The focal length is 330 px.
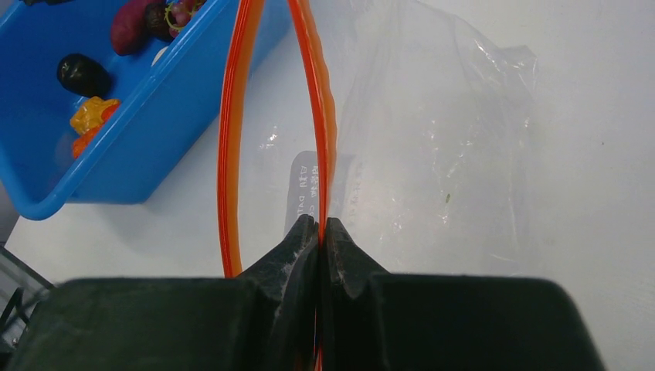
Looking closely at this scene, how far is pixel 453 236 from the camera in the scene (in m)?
0.31

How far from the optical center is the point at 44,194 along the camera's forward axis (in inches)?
13.97

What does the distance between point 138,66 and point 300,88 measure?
28.6cm

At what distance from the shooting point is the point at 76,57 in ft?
1.60

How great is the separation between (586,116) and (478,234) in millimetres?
143

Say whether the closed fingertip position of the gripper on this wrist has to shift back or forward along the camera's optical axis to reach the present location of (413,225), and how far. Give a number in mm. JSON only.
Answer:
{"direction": "forward", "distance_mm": 175}

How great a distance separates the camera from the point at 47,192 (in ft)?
1.19

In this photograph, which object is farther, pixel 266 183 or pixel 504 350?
pixel 266 183

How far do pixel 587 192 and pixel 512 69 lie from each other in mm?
134

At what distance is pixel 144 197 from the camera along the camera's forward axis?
1.423ft

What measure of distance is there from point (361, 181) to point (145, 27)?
0.41 m

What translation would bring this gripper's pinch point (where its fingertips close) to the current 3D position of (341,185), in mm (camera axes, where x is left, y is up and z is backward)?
(-19, 16, -194)

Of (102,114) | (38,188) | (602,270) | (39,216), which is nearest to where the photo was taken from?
(602,270)

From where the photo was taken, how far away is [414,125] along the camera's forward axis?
1.138ft

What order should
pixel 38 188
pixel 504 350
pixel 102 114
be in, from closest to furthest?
pixel 504 350, pixel 38 188, pixel 102 114

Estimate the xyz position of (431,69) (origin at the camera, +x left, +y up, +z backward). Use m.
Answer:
(-0.114, 0.122, -0.355)

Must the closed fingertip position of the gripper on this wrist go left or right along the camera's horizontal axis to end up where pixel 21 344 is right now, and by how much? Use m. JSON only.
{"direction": "left", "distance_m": 0.025}

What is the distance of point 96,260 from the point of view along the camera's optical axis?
45.1cm

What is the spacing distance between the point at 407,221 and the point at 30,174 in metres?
0.42

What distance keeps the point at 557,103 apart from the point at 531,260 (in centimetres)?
14.7

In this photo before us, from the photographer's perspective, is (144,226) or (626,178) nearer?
(626,178)

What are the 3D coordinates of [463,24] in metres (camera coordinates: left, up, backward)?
(-0.149, 0.172, -0.355)

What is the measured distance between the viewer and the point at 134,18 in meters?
0.48

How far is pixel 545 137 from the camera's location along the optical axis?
0.995ft

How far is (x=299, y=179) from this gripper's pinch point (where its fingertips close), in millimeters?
216

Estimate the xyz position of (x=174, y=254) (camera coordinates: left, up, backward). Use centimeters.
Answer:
(18.5, -8.7, -40.9)

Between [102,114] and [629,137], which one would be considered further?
[102,114]
